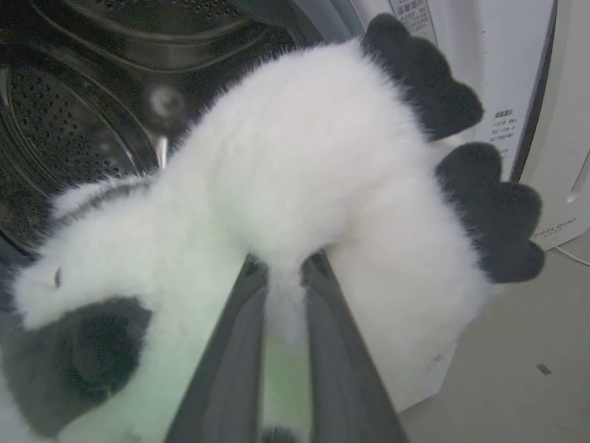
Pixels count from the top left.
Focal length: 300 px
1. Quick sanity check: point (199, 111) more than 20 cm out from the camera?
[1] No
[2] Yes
2
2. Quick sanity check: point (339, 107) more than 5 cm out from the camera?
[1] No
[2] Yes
2
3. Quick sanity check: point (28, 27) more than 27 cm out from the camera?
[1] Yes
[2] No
1
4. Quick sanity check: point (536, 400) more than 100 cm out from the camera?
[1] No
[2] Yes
1
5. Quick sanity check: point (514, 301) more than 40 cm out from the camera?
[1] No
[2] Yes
2
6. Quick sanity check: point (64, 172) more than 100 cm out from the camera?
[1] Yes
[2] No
2
